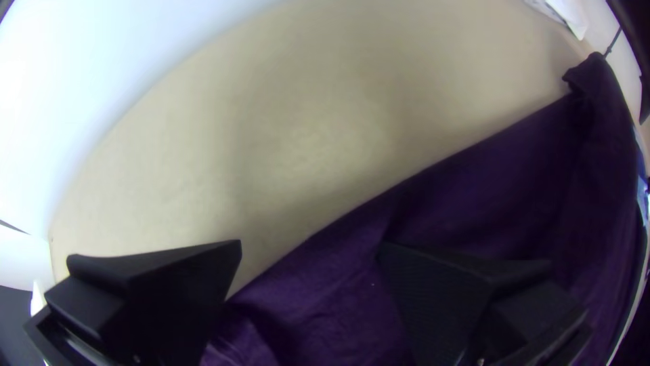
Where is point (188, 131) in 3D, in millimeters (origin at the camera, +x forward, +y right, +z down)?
(158, -92, -43)

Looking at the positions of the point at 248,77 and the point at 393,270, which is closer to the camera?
the point at 393,270

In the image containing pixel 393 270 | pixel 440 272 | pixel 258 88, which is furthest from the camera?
pixel 258 88

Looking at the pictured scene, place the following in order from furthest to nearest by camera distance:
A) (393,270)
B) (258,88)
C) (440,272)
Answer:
(258,88)
(393,270)
(440,272)

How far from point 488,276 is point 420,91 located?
0.132 meters

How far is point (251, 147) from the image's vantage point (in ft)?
0.472

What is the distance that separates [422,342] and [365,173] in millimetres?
91

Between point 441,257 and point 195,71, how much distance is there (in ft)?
0.748

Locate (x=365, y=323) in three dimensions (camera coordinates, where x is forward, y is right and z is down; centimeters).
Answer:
(9.6, 2.8, 6.5)

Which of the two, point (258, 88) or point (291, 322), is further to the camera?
point (258, 88)

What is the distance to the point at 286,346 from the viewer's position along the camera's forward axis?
3.88 inches

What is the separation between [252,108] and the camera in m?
0.153

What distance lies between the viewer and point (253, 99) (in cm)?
15.5

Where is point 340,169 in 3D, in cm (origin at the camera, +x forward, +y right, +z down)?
(13.0, 1.8, -1.0)

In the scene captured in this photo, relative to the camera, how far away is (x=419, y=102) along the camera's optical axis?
0.441 feet

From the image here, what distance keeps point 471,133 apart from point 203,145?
183 millimetres

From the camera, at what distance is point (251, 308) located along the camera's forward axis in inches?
4.23

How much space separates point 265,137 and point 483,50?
0.687 ft

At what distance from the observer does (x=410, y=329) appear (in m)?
0.074

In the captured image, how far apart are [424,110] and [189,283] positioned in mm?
156

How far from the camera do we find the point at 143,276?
44 millimetres

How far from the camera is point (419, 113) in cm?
13.2

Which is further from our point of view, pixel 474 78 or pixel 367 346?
pixel 474 78
